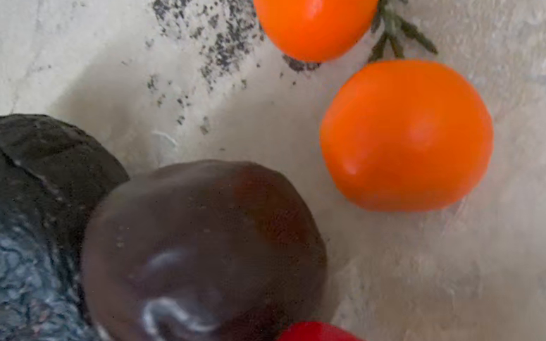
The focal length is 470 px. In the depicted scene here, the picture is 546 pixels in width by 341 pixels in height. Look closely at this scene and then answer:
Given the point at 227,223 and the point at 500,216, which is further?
the point at 500,216

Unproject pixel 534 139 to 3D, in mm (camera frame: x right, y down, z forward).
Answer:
(75, -8, 127)

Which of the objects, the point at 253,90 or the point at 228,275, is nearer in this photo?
the point at 228,275

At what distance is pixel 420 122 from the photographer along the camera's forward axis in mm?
105

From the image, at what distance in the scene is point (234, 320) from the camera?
102 mm

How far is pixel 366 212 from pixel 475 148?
48mm

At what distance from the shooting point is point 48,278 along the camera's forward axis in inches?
5.55

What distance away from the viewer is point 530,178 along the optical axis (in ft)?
0.41

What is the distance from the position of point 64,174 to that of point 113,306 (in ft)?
0.19

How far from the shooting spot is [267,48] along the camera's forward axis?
0.17 metres

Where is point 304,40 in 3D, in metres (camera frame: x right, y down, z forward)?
(0.010, -0.034, 0.138)

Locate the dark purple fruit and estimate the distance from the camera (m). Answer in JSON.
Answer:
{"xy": [203, 278], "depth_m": 0.102}

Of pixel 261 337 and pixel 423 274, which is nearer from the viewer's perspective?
pixel 261 337

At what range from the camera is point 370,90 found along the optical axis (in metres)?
0.11

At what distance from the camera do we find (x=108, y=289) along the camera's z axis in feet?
0.36

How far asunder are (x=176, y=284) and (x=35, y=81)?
6.28 inches

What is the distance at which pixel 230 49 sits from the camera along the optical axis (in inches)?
7.18

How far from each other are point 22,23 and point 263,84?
13.0 cm
